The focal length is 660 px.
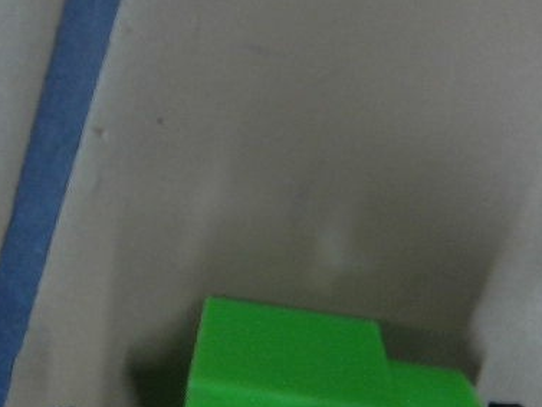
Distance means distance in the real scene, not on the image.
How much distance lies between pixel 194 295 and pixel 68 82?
53 mm

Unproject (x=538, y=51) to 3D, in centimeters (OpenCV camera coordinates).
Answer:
(4.9, -2.8, 12.5)

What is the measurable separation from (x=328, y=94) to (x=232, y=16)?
24 millimetres

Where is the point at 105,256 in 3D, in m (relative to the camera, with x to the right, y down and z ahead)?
(-0.036, 0.012, 0.143)

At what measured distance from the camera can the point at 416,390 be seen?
132mm

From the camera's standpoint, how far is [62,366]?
15.4 centimetres

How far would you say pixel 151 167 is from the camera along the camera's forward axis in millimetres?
136

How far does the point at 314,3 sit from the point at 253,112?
0.02m

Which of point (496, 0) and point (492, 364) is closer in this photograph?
point (496, 0)

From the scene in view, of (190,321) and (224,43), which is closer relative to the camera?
(224,43)

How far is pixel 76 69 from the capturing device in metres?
0.13

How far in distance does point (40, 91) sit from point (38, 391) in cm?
7.3

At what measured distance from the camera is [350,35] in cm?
12.5

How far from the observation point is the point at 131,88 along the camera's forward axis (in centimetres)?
13.0

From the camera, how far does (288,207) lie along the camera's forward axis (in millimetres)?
138

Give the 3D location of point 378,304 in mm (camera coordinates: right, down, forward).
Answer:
(23, 22, 145)

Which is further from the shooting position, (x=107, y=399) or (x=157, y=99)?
(x=107, y=399)

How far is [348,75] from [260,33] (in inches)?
0.73

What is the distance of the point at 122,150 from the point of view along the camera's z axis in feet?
0.44

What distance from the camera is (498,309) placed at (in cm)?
14.5

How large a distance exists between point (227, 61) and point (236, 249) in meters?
0.04
